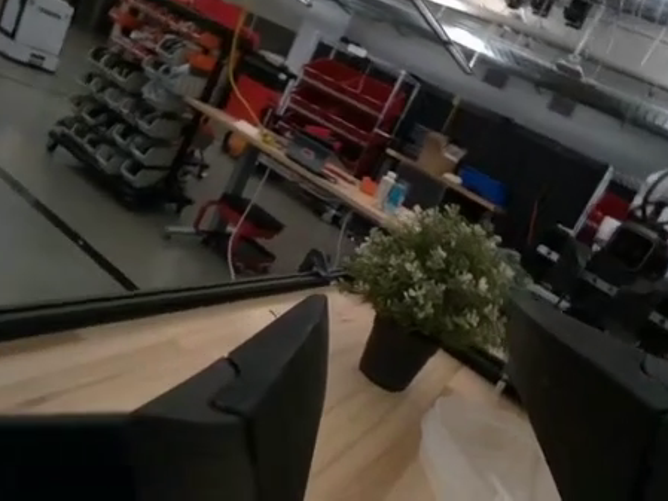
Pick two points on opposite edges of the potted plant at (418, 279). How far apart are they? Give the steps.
Physical size ≈ 14.1 cm
Opposite edges: (395, 228), (447, 343)
Size in the image = √((447 − 395)² + (343 − 228)²) = 126 px
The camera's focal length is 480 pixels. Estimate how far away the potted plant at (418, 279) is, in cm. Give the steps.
Distance = focal length × physical size / size in the image = 480 × 14.1 / 126 = 53.7 cm
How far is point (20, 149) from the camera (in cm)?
298.1
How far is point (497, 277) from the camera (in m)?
0.53
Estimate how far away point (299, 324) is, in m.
0.09
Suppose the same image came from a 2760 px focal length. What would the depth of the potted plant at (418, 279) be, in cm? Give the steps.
Distance = focal length × physical size / size in the image = 2760 × 14.1 / 126 = 308.9 cm
